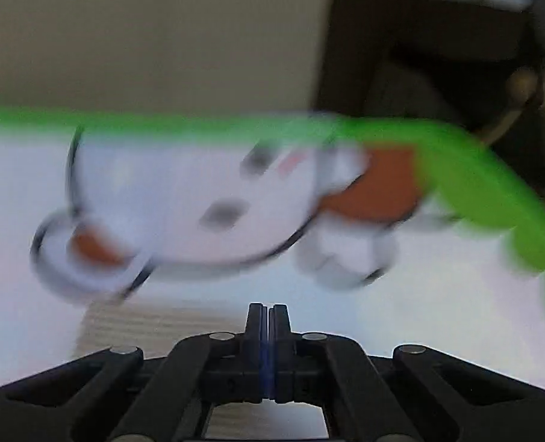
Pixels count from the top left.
- distance camera to the point at (76,308): 178 millimetres
- measured depth of the point at (391,134): 309 millimetres
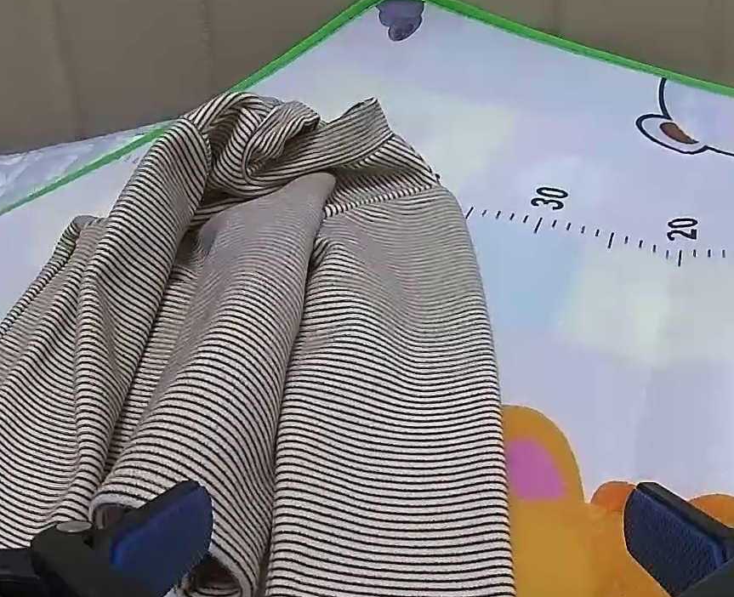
- distance camera to the point at (23,173): 588 millimetres
- measured depth of the point at (222,209): 377 millimetres
